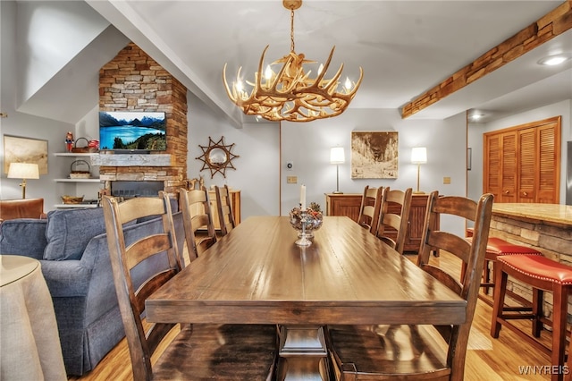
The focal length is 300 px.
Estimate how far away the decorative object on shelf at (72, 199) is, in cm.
538.7
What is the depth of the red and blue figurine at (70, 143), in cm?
555.1
